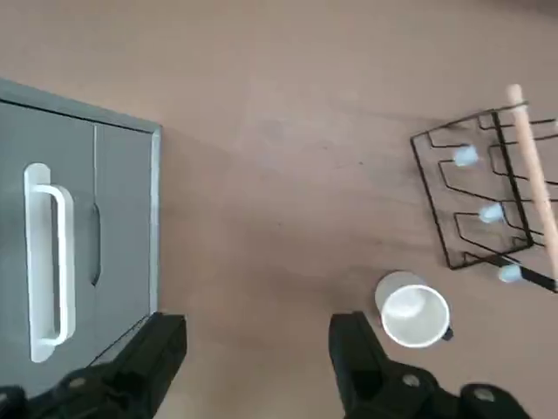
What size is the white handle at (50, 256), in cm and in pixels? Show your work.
True size ≈ 18.4 cm
Endpoints: (47, 167), (54, 348)
Size in pixels = √((54 - 47)² + (348 - 167)²) = 181 px
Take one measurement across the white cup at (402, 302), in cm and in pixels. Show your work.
True size ≈ 11.8 cm
Endpoints: (381, 281), (439, 339)
Size in pixels = √((439 - 381)² + (339 - 281)²) = 82 px
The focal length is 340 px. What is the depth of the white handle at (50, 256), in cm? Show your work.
Depth = focal length × true size / size in pixels = 340 × 18.4 / 181 = 34.6 cm
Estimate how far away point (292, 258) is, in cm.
57.5
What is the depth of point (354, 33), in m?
0.518
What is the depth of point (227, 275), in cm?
58.9
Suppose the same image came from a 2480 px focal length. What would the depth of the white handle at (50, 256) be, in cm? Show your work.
Depth = focal length × true size / size in pixels = 2480 × 18.4 / 181 = 252.1 cm
